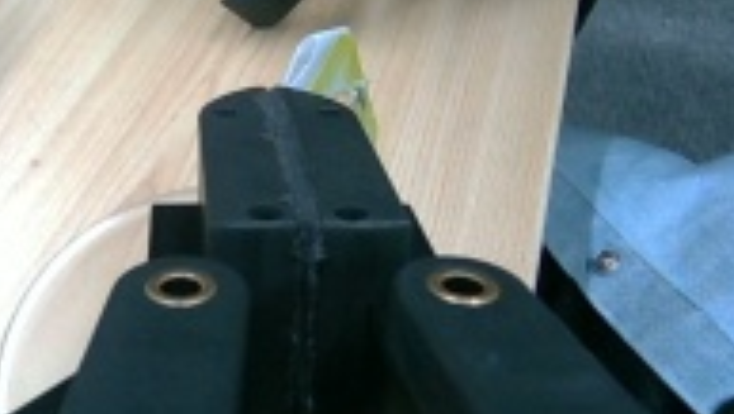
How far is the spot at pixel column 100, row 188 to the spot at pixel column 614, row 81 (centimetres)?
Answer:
111.9
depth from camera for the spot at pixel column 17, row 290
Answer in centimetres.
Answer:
22.8
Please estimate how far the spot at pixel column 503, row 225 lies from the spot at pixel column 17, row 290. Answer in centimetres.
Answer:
15.1
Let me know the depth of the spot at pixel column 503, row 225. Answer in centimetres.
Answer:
27.3
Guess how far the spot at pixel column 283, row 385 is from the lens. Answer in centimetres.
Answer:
9.2
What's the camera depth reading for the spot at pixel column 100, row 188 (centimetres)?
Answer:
25.6
